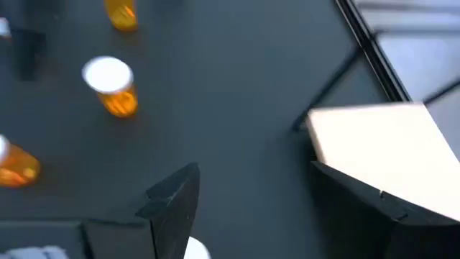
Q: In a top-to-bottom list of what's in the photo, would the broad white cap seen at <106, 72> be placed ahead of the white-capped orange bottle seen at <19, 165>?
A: Yes.
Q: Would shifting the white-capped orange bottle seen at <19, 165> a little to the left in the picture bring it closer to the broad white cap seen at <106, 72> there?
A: No.
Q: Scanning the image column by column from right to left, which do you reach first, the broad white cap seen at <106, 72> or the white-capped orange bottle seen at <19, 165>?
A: The broad white cap.
